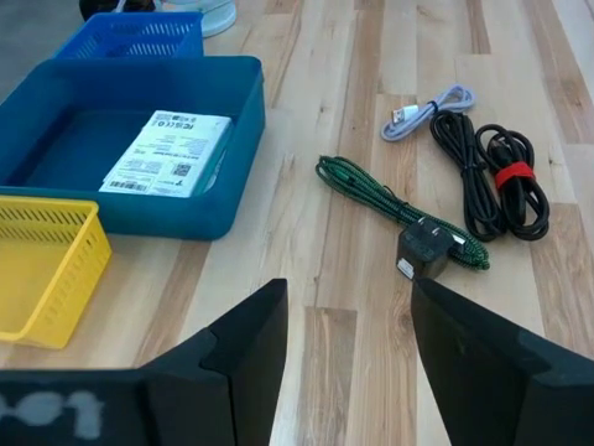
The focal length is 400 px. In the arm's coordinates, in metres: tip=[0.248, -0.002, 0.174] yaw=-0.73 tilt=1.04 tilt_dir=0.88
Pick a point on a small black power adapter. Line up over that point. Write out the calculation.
Small black power adapter: at (428, 242)
Going straight down, the gripper lands at: (352, 443)
Error right in the image ~ 0.061 m
Error up in the image ~ 0.119 m
Image right, in the arm's axes = (cos(yaw), sin(yaw)) = (cos(-0.73), sin(-0.73)) = (0.745, -0.667)
Image up, in the arm's axes = (-sin(yaw), cos(yaw)) = (0.667, 0.745)
Move = error right * image right + error up * image up = 0.061 * (0.745, -0.667) + 0.119 * (0.667, 0.745) = (0.125, 0.048) m
New position = tip + move = (0.248, -0.002) + (0.125, 0.048) = (0.373, 0.046) m
Length of the move = sqrt(0.125**2 + 0.048**2) = 0.134 m
Lined up to begin with (within 0.02 m)? 0.134 >= 0.02, so no
